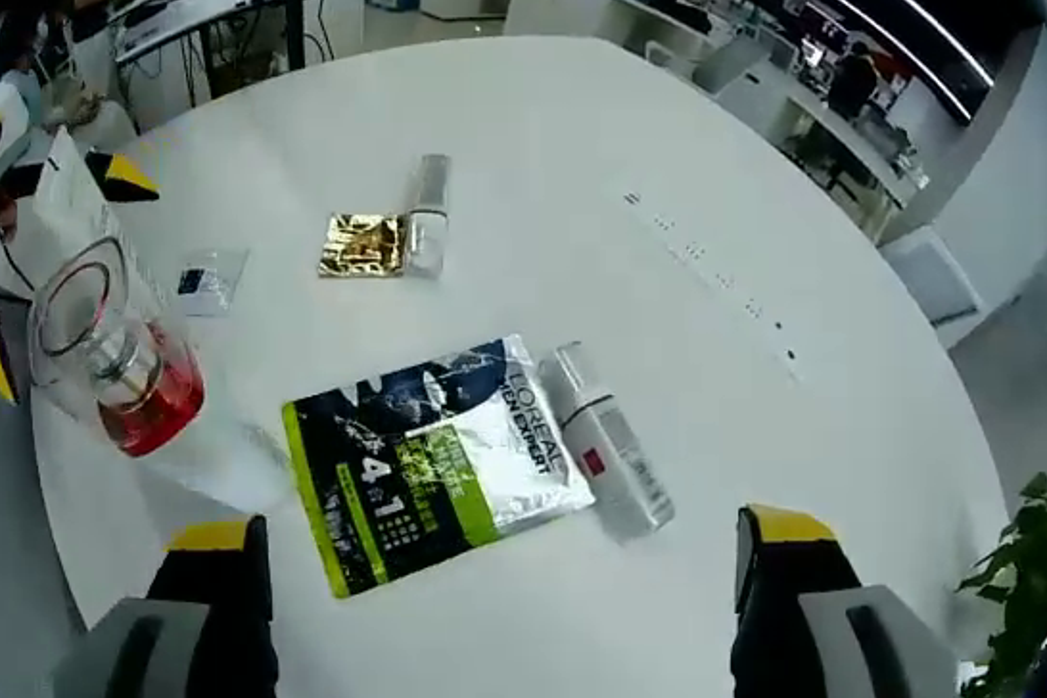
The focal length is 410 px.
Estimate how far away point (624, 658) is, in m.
0.172
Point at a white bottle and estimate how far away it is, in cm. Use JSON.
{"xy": [633, 509], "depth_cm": 20.3}
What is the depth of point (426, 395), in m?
0.237
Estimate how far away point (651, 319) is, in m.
0.307
